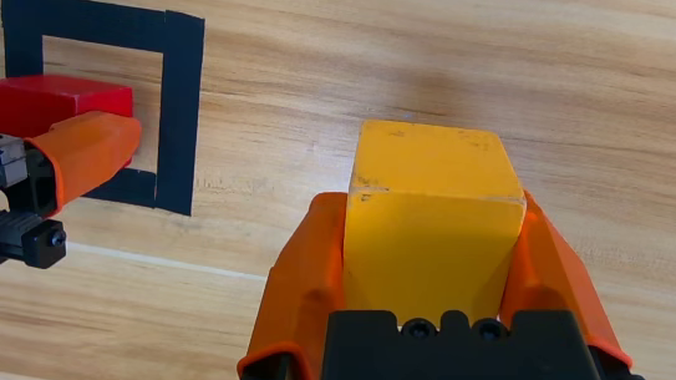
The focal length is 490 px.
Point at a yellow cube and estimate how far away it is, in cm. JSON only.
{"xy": [436, 211], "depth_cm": 11.8}
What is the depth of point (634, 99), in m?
0.234
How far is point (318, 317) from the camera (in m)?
0.101
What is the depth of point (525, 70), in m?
0.233
